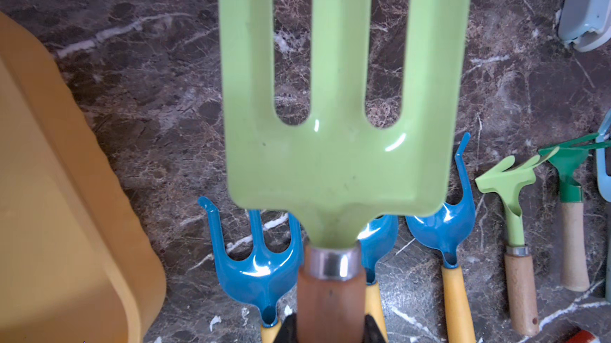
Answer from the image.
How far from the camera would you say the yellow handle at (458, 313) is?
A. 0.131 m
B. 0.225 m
B
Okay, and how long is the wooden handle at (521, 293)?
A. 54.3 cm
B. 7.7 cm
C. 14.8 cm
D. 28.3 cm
B
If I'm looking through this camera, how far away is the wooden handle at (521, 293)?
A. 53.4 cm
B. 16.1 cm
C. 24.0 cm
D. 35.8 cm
C
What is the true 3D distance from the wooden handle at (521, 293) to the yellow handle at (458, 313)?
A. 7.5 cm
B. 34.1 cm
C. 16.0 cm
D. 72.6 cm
A
